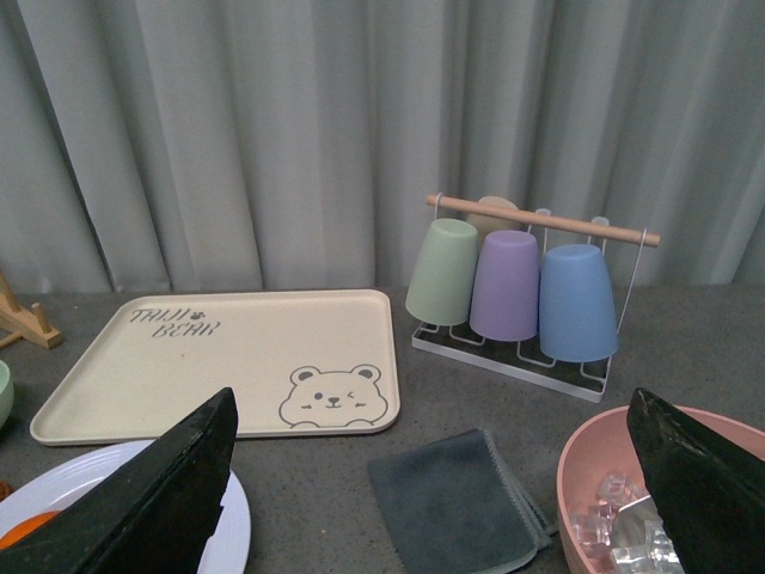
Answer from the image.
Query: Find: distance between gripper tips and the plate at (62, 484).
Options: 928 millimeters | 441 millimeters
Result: 441 millimeters
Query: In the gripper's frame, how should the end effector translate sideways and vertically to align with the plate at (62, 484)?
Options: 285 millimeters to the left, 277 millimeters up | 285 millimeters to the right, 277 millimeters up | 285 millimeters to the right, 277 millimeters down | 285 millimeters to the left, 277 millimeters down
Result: 285 millimeters to the left, 277 millimeters down
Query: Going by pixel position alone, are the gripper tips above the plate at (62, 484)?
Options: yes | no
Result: yes
